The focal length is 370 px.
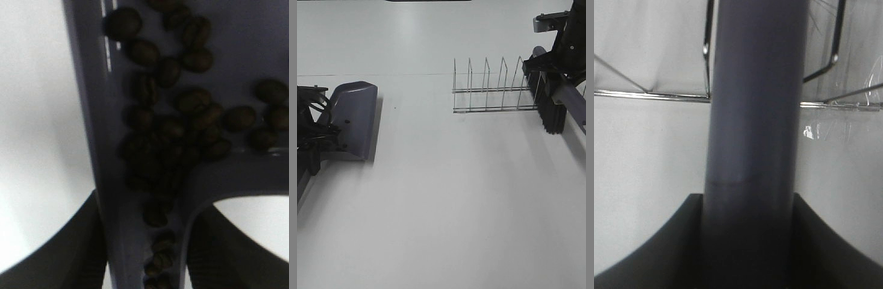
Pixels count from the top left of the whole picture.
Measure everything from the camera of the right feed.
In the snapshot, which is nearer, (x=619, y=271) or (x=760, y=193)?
(x=619, y=271)

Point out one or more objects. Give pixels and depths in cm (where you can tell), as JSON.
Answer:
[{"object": "brush handle", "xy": [754, 108], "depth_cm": 10.4}, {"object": "wire rack", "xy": [636, 94]}]

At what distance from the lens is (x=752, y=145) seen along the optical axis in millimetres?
104

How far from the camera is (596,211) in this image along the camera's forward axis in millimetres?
218

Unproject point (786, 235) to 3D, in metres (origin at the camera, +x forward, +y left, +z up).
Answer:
(0.110, -0.014, -0.027)

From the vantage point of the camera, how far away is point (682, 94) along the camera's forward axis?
21.7cm

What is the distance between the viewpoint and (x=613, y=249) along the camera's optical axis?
22.1 cm

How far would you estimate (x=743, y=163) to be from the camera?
104 millimetres

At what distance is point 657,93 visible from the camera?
217 mm

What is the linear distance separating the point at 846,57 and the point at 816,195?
86 mm

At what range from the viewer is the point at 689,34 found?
0.217 m

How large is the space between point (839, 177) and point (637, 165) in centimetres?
12.2

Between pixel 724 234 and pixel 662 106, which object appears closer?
pixel 724 234

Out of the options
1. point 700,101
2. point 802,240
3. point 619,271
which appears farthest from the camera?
point 700,101

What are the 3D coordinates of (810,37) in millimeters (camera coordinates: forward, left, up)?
(224, -43, 64)

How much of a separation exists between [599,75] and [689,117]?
0.180 feet

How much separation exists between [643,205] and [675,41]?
9.8 centimetres

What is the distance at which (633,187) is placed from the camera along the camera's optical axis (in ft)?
0.721
